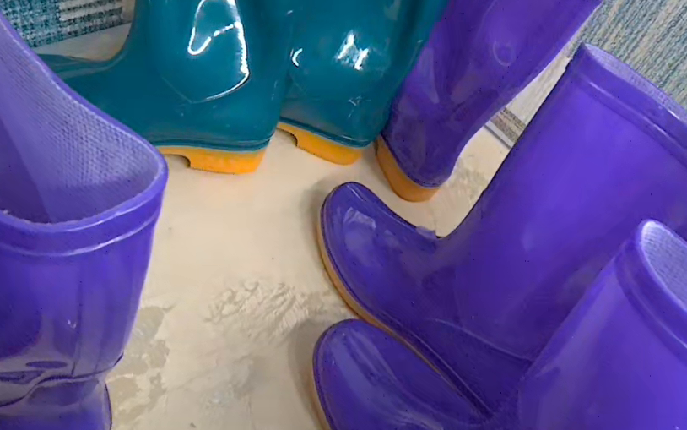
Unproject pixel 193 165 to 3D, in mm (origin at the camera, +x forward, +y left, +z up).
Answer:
(526, 134, 45)

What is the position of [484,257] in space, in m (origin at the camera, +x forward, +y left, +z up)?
(0.428, -0.107, -0.028)

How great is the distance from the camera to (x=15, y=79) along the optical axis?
7.38 inches

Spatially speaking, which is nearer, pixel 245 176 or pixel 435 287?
pixel 435 287

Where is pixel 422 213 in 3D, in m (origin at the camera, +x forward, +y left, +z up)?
(0.588, -0.083, 0.004)

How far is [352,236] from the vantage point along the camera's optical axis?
1.614ft

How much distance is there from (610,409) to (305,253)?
0.303 m

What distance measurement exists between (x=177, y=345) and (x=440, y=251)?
8.46 inches

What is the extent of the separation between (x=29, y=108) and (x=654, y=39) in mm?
646

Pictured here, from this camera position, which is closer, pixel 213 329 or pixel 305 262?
pixel 213 329

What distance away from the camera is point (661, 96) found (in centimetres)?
33.4

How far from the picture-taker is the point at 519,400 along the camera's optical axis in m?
0.326

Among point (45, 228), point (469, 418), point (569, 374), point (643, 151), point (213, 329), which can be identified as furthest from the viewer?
point (213, 329)

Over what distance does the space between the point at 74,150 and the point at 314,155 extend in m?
0.405

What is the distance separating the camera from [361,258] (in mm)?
490

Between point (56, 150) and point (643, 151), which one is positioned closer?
point (56, 150)

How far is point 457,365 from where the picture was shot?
45.7 cm

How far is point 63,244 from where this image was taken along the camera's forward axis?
0.171 metres

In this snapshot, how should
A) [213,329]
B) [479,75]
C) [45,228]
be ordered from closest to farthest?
[45,228], [213,329], [479,75]

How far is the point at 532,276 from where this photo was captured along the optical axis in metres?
0.405

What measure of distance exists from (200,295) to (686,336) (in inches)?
13.62

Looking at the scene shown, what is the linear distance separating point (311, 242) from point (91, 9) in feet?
1.086

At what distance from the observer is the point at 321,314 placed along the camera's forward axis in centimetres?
48.9
